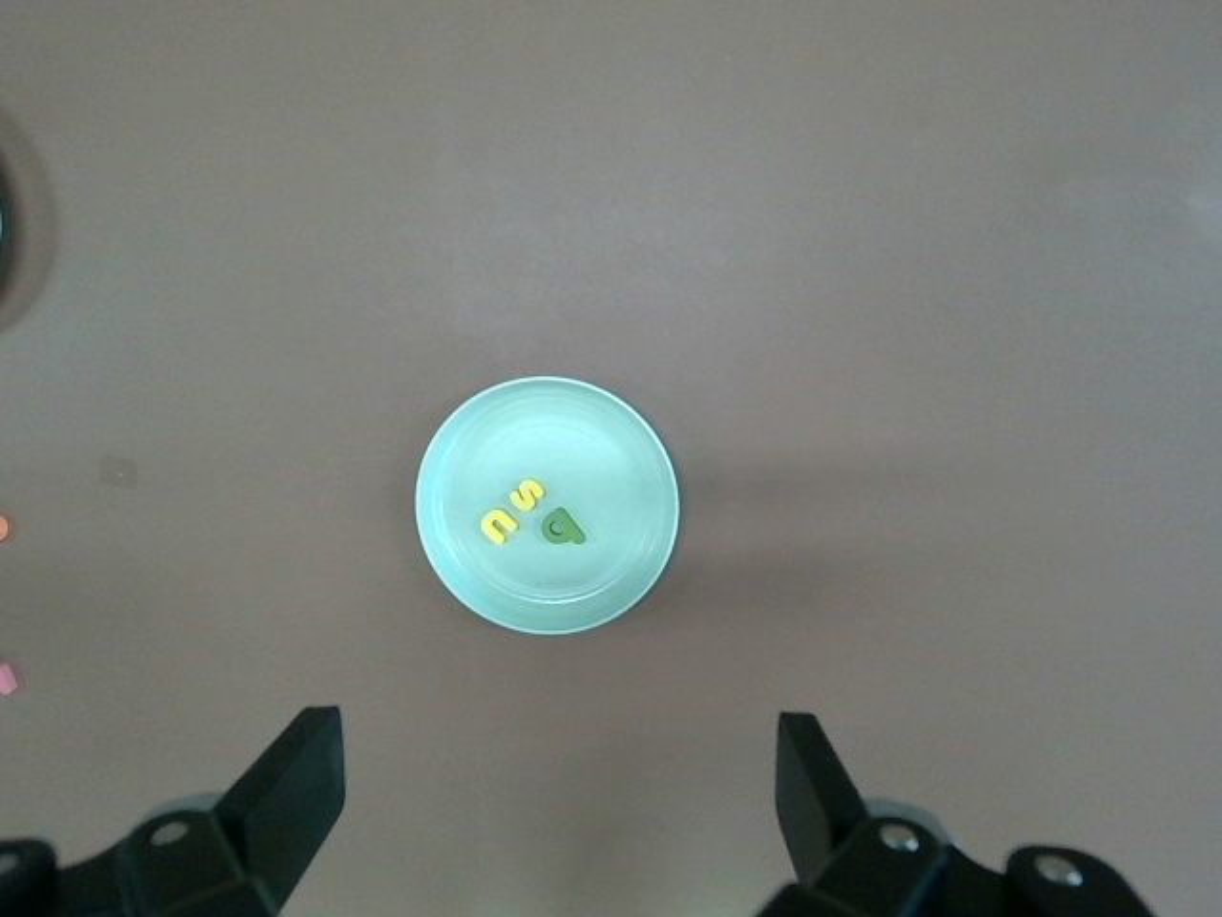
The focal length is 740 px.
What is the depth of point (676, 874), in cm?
62.5
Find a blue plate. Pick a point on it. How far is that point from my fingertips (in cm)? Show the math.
Where the fingertips would meet: at (567, 730), depth ≈ 16.4 cm
Blue plate: at (545, 486), depth ≈ 57.5 cm
Forward = object depth - fingertip depth = 57.5 - 16.4 = 41.1 cm
Right of the fingertips ≈ -4.4 cm
Down from the fingertips ≈ -4.1 cm
Distance = √(forward² + right² + down²) = √(41.1² + (-4.4)² + (-4.1)²) = 41.5 cm
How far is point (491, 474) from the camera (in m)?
0.575
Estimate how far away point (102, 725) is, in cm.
62.1
